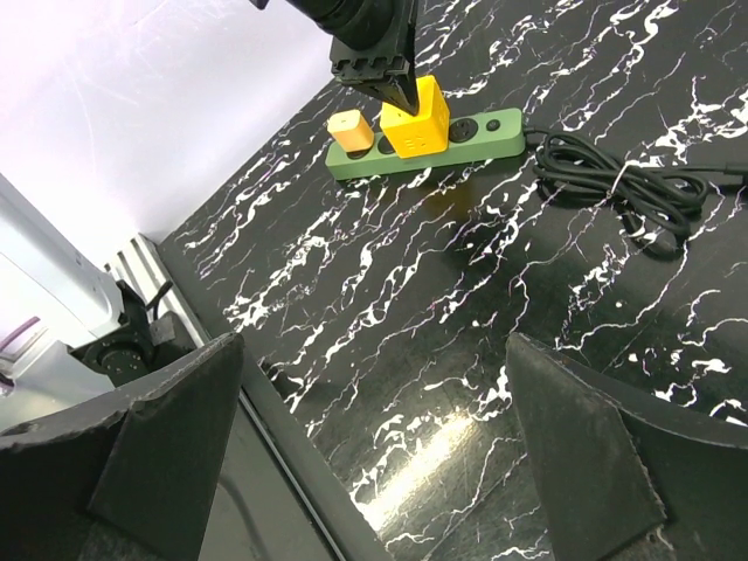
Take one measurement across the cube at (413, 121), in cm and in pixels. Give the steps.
Physical span ≈ 7.9 cm
Edges: (384, 135), (447, 107)
Span in pixels = √((447 - 384)² + (135 - 107)²) = 69 px
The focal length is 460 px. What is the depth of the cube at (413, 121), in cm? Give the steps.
Distance = focal length × physical span / span in pixels = 460 × 7.9 / 69 = 52.7 cm
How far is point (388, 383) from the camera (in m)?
0.45
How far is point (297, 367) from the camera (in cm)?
50.4
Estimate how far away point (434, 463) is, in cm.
39.8
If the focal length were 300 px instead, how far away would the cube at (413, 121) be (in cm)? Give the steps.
Distance = focal length × physical span / span in pixels = 300 × 7.9 / 69 = 34.3 cm
